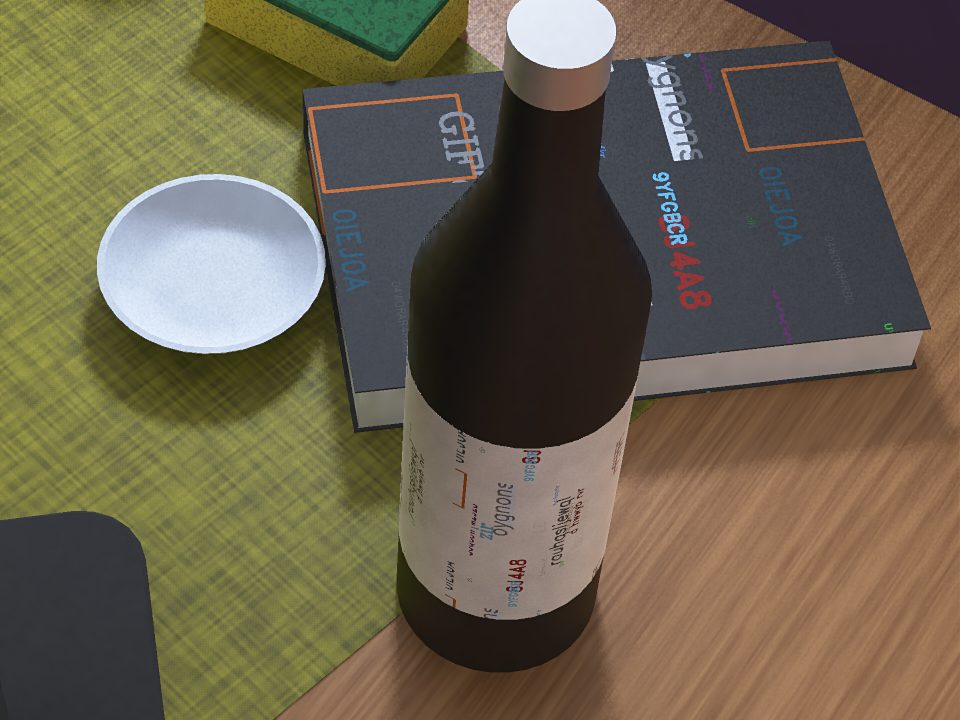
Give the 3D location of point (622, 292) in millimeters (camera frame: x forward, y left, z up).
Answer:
(703, -43, 21)

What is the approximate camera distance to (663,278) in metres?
0.93

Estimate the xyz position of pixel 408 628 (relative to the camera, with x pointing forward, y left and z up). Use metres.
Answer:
(0.863, 0.027, -0.100)

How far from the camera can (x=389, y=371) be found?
0.90 metres

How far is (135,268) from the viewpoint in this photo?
0.95 meters

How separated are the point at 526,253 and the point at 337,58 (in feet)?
1.13

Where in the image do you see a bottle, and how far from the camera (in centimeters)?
(522, 365), 70.0 centimeters

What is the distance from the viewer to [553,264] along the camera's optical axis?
2.239 feet

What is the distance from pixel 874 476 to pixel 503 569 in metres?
0.19

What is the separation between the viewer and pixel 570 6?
25.08 inches

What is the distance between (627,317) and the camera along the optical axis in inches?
27.89

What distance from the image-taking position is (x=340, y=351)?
0.94 meters

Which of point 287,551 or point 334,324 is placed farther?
point 334,324

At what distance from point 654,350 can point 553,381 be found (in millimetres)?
211

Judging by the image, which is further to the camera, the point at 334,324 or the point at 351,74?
the point at 351,74

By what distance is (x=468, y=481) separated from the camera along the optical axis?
0.76 meters

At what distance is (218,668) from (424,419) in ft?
0.52

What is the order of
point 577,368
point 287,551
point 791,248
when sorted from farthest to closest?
point 791,248
point 287,551
point 577,368
